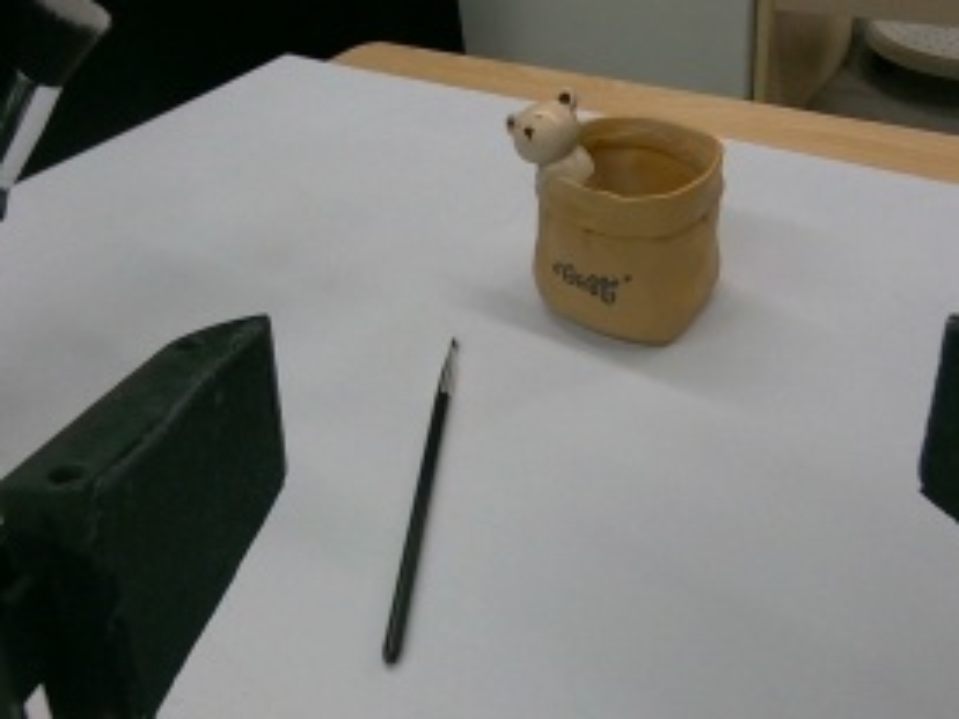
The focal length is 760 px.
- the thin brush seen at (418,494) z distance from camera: 27.9 cm
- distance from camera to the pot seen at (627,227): 29.3 cm
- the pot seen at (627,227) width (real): 7.3 cm
